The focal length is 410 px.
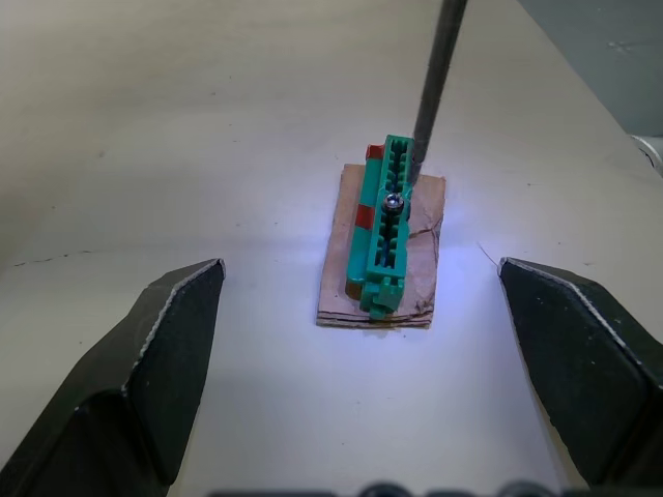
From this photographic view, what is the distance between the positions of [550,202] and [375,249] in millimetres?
56

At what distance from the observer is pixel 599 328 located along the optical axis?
0.217 ft

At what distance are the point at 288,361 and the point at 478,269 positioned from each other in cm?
5.2

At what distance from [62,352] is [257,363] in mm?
42

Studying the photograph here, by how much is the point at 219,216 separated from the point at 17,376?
5.6 cm

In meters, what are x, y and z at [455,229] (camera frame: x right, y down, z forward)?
(0.034, -0.004, 0.109)

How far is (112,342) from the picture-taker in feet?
0.22

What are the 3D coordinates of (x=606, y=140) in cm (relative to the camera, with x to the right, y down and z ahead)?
(8.6, -3.2, 12.4)

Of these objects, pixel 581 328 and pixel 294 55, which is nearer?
pixel 581 328

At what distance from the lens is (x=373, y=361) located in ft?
0.29

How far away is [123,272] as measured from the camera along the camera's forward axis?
0.10 metres

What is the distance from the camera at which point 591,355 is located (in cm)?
6.8

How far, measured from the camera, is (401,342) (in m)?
0.09

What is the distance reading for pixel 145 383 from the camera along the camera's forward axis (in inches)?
2.43

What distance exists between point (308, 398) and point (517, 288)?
2.07 inches

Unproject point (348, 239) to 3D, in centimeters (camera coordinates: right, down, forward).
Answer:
(0.5, -0.1, 10.5)

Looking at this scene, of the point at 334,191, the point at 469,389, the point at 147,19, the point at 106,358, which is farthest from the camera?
the point at 147,19

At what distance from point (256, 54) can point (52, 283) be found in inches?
4.22

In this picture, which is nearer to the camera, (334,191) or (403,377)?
(403,377)

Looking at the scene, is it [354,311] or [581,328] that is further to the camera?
[354,311]

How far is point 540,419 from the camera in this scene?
8.1cm

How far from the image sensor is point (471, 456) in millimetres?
77

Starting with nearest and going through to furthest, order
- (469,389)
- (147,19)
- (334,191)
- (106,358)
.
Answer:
(106,358)
(469,389)
(334,191)
(147,19)
